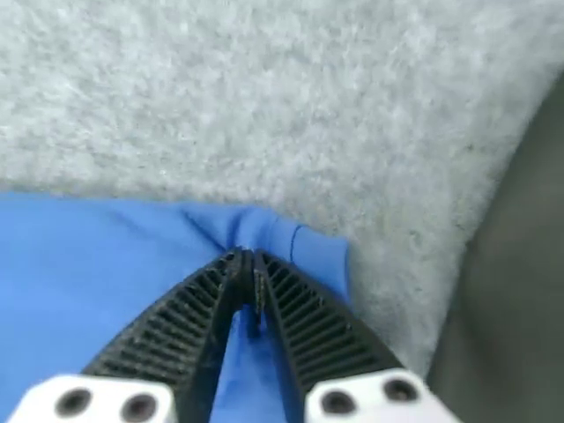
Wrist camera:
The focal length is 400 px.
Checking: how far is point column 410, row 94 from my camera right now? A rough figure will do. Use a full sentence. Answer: Point column 410, row 94 lies at roughly 12 cm from the camera.
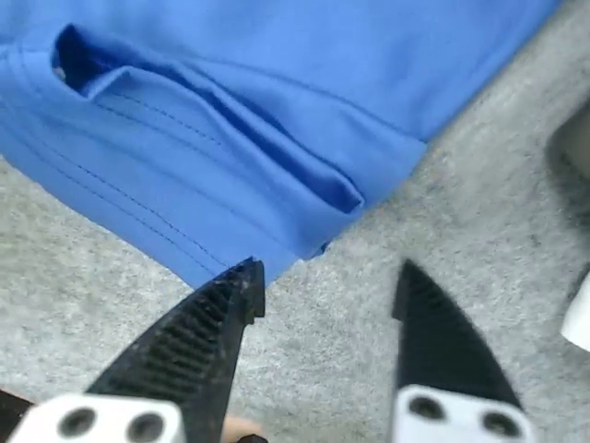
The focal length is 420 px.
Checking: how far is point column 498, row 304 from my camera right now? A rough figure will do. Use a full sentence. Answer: Point column 498, row 304 lies at roughly 17 cm from the camera.
